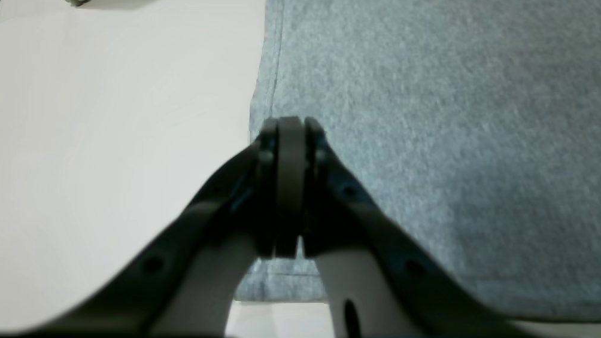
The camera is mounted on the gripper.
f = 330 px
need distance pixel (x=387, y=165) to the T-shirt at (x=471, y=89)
Roughly 8.8 cm

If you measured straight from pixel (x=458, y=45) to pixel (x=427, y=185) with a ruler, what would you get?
Roughly 13.1 cm

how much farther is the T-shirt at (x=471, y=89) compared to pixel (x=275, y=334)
Roughly 5.5 cm

